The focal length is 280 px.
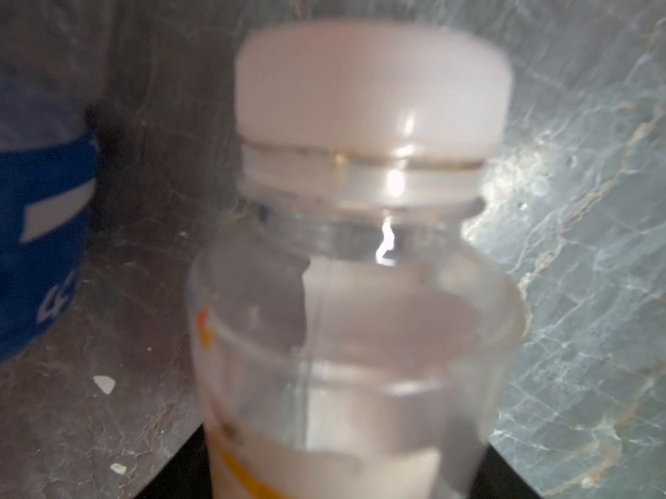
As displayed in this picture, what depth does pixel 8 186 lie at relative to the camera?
4.5 cm

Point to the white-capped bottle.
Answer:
(354, 302)

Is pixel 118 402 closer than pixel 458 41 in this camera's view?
No

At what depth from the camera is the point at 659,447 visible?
0.344 ft

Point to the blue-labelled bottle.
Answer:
[12,241]

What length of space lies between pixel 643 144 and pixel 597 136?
0.039 ft

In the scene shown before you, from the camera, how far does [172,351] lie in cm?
10.3

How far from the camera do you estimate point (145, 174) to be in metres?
0.081

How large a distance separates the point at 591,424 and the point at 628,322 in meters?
0.042

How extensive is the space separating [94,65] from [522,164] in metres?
0.113

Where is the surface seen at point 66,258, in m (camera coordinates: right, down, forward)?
(-0.060, 0.002, 0.063)

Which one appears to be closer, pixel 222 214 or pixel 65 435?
pixel 222 214

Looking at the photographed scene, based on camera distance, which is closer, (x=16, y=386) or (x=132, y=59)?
(x=132, y=59)

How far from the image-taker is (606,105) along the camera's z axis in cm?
6.8

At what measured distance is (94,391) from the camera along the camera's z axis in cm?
11.3

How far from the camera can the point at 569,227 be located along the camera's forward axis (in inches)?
3.09

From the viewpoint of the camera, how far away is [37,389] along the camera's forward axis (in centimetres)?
11.4

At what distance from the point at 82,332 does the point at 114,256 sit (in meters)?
0.035

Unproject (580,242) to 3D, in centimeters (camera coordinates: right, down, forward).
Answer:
(7.1, -0.2, 8.0)
